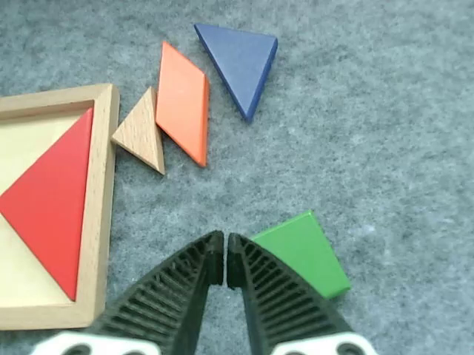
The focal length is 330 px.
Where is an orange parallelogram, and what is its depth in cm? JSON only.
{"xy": [182, 100], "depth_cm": 16.8}
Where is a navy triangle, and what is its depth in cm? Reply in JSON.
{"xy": [241, 59], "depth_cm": 16.8}
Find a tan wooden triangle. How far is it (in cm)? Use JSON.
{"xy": [141, 133], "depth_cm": 16.5}
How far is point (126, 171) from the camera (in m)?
0.17
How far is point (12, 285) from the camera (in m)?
0.16
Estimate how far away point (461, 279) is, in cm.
13.4
